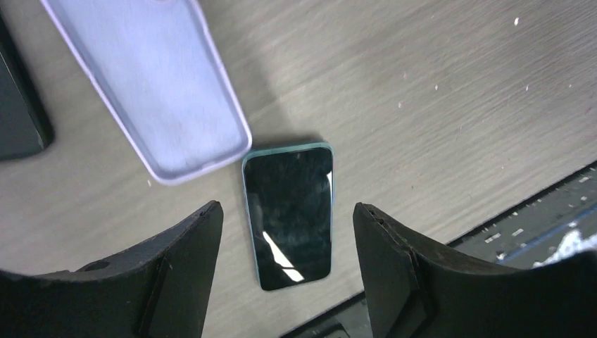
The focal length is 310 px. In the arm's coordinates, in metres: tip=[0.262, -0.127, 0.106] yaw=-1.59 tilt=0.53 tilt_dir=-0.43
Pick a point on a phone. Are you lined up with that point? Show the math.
Phone: at (286, 172)
Where the gripper would land: (268, 152)
Gap right in the picture ≈ 0.014 m
Gap up in the picture ≈ -0.017 m
Picture right, in the arm's axes = (cos(yaw), sin(yaw)) = (cos(-1.59), sin(-1.59)) = (-0.019, -1.000)
Picture up, in the arm's axes = (-sin(yaw), cos(yaw)) = (1.000, -0.019)
Move = gap right × picture right + gap up × picture up = 0.014 × (-0.019, -1.000) + (-0.017) × (1.000, -0.019) = (-0.017, -0.014) m
Target = tip + move = (0.262, -0.127) + (-0.017, -0.014) = (0.245, -0.141) m
Length of the move = √((-0.017)² + (-0.014)²) = 0.022 m
Lined up (within 0.02 m)? 0.022 ≥ 0.02, so no
